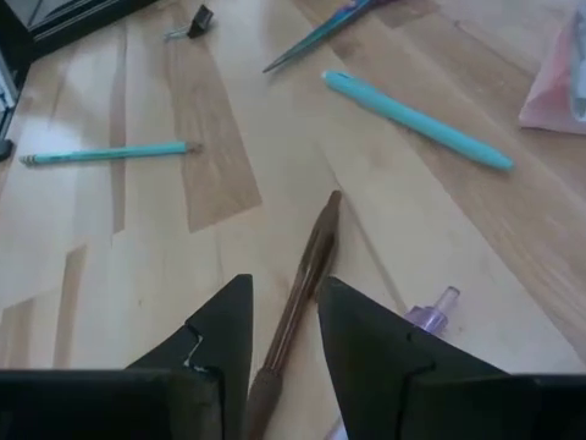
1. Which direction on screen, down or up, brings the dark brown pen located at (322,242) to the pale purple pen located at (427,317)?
Down
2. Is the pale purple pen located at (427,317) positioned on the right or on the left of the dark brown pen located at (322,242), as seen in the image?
Right
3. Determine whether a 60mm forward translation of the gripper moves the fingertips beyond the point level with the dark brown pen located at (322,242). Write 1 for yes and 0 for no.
0
